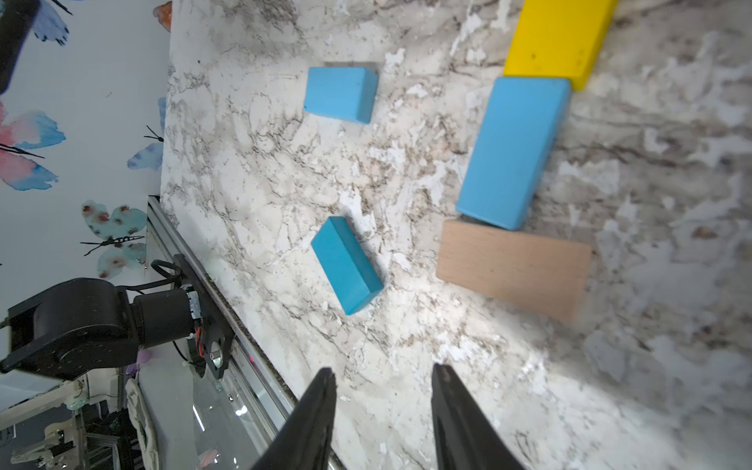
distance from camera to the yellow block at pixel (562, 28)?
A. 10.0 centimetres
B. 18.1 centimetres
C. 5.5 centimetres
A
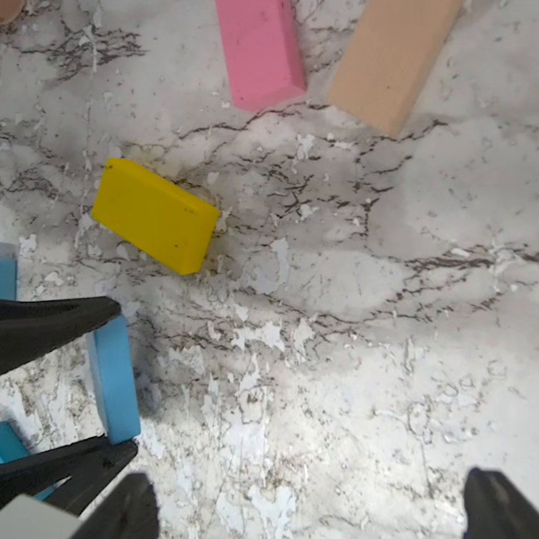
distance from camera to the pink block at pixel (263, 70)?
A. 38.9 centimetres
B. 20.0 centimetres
B
